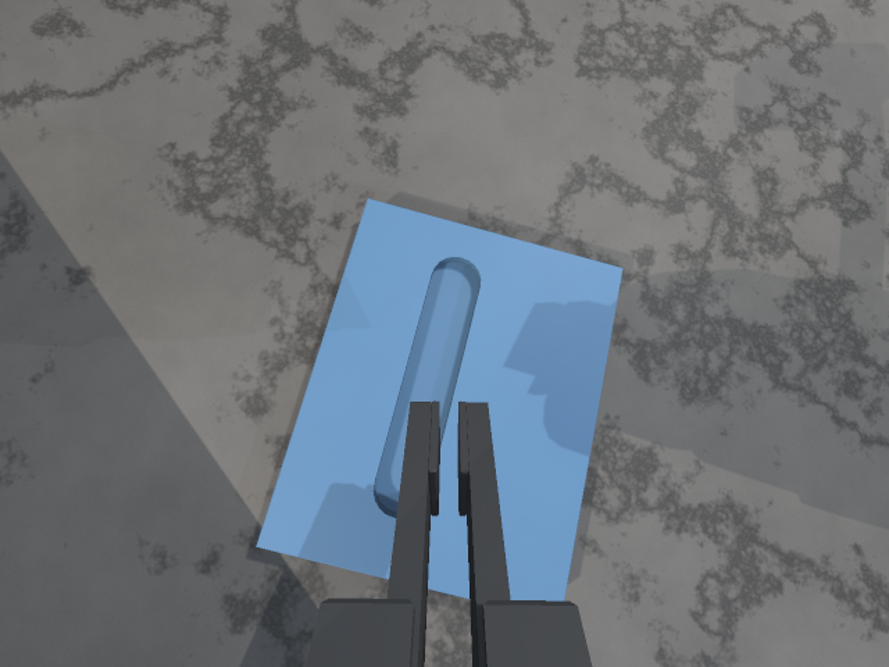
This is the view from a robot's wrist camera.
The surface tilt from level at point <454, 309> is 0 deg.
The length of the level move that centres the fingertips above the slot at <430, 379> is 0.6 inches.
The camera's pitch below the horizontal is 80 deg.
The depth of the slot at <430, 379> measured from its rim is 0.3 inches.
